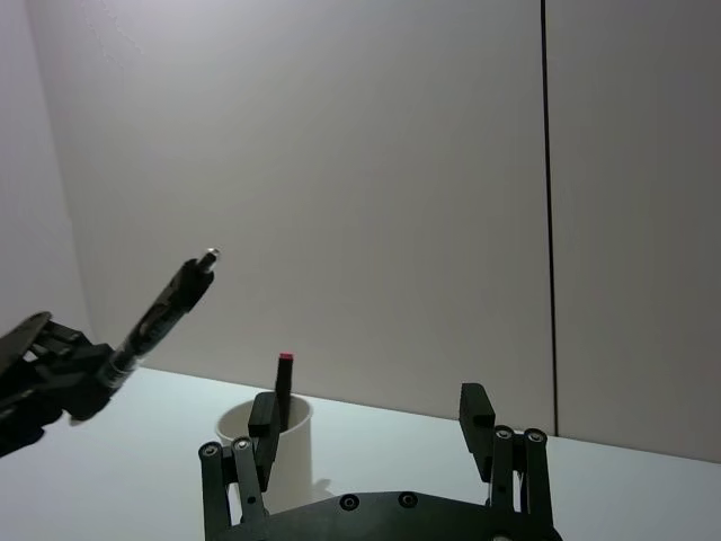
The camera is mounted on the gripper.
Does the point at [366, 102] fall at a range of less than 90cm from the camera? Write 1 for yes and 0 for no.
1
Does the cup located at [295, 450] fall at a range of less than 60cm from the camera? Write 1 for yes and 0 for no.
1
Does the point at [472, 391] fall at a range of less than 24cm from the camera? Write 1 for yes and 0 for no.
1
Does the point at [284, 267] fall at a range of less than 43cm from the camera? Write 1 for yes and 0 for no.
0
